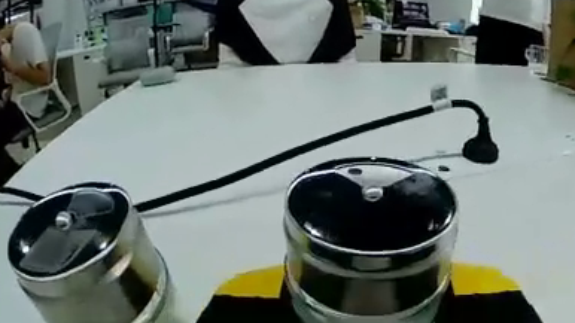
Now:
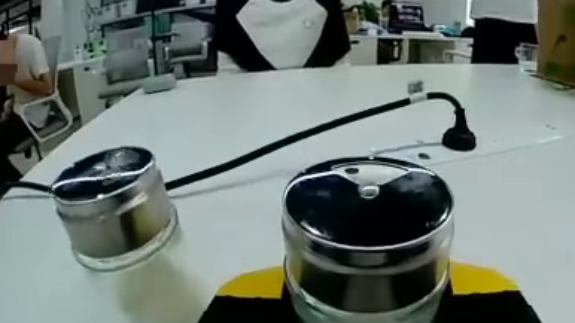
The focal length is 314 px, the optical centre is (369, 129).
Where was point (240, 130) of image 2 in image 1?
[242, 131]
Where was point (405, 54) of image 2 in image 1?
[409, 50]
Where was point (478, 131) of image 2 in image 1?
[496, 140]
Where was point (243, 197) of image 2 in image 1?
[247, 213]
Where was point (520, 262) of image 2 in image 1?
[553, 294]
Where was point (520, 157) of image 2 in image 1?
[542, 170]
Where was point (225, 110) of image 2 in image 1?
[226, 108]
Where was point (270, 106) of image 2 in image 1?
[274, 104]
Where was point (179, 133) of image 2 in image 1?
[176, 132]
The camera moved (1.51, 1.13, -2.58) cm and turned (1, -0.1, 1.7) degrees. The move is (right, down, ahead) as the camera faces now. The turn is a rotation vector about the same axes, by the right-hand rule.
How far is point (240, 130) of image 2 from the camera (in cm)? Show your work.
In image 1: (242, 131)
Lens distortion: too large to triangulate
Depth by eye ≈ 36.5 cm
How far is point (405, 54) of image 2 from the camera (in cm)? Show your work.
In image 1: (409, 50)
Lens distortion: small
Corrected for the turn = (409, 50) rotated by (-1, 0.1, -1.7) degrees = (407, 55)
Disparity in x = 407 - 405 = 2 px, too small to triangulate
Depth by eye ≈ 388.7 cm
